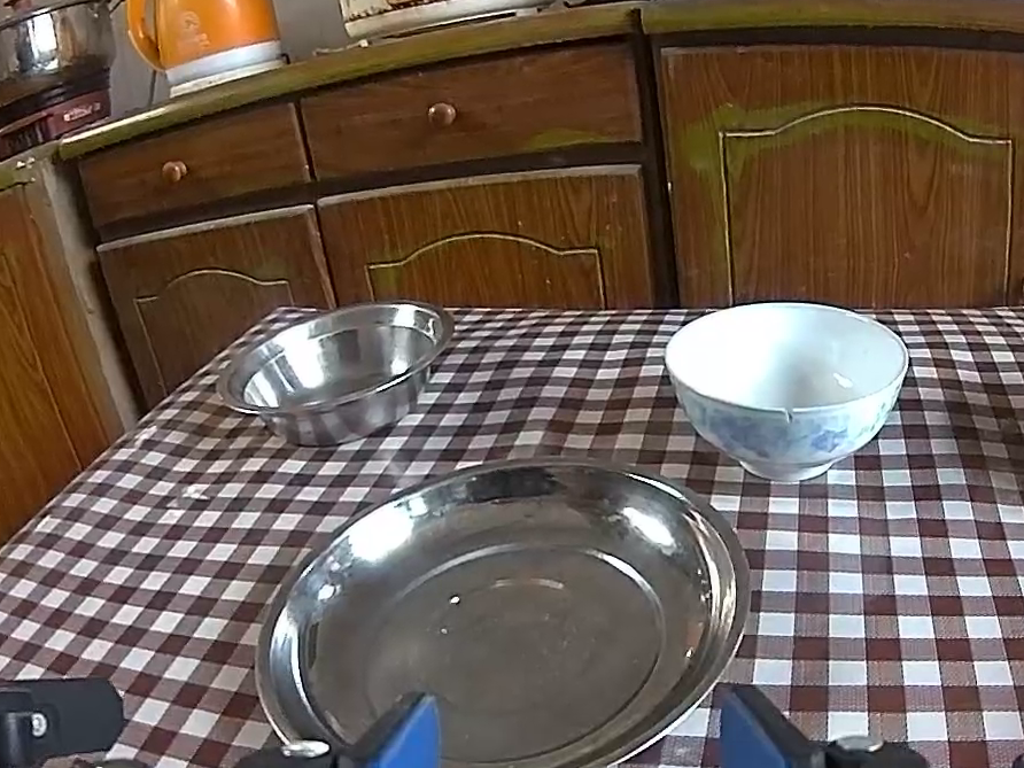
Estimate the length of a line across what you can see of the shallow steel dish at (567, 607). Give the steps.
Actual size ≈ 20.6 cm
Edge pixels: (259, 682), (747, 577)
Apparent size = √((747 - 259)² + (682 - 577)²) = 499 px
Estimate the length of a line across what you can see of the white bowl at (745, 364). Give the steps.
Actual size ≈ 10.9 cm
Edge pixels: (676, 392), (898, 392)
Apparent size = 898 - 676 = 222 px
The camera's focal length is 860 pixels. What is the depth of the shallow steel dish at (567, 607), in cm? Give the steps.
Distance = focal length · actual size / apparent size = 860 · 20.6 / 499 = 35.5 cm
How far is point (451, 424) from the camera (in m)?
0.546
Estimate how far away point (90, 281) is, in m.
1.009
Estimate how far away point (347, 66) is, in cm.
76.8
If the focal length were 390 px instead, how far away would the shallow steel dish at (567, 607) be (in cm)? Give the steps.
Distance = focal length · actual size / apparent size = 390 · 20.6 / 499 = 16.1 cm
